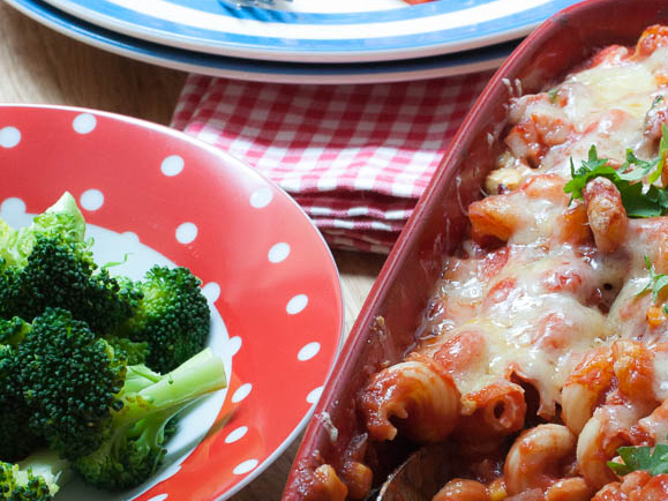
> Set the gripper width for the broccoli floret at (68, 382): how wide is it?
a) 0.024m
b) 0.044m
b)
